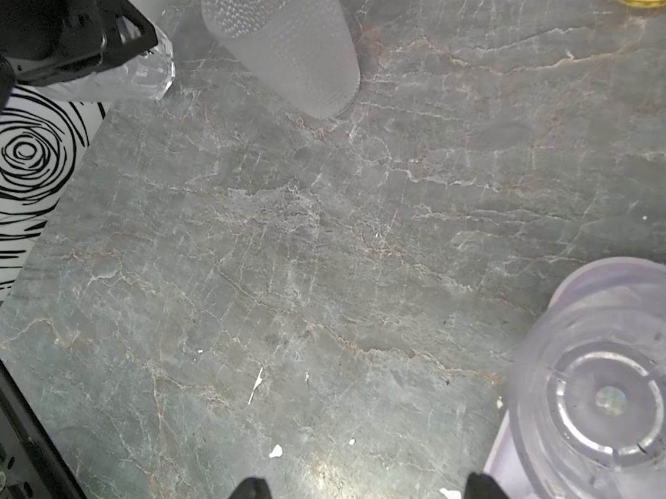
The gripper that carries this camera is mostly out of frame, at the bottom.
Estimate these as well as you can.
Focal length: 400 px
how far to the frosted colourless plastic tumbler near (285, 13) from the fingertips 221 millimetres
